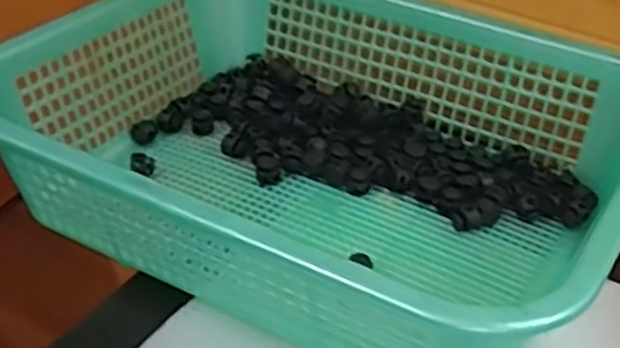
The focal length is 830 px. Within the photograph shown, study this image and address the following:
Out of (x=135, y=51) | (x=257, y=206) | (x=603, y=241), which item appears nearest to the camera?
(x=603, y=241)

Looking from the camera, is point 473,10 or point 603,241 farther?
point 473,10

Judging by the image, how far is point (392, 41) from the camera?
63.6 centimetres

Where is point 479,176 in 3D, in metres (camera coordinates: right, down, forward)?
(0.118, 0.002, 0.571)

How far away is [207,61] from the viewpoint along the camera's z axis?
2.228 ft

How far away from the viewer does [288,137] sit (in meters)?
0.597

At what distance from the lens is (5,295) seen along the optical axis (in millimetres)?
1506

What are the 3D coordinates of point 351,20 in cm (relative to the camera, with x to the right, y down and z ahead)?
(3.3, -11.9, 64.9)

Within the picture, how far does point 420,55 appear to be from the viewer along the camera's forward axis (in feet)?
2.059

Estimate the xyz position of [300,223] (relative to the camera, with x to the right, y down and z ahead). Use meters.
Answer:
(-0.006, 0.032, 0.540)

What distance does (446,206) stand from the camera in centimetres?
54.8

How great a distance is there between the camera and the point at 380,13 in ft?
2.074

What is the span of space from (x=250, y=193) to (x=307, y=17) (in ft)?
0.569

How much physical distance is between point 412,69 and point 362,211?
139 millimetres

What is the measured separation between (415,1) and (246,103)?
5.85 inches

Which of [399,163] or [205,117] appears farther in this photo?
[205,117]

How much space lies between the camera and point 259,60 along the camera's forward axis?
2.244 feet

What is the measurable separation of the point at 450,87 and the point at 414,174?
0.089 meters

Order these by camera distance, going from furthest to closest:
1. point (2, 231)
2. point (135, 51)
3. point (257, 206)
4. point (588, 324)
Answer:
point (2, 231)
point (135, 51)
point (257, 206)
point (588, 324)

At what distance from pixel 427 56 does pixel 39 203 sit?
298 mm

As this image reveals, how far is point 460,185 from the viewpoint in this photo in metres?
0.558

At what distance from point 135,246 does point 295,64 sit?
0.242 m
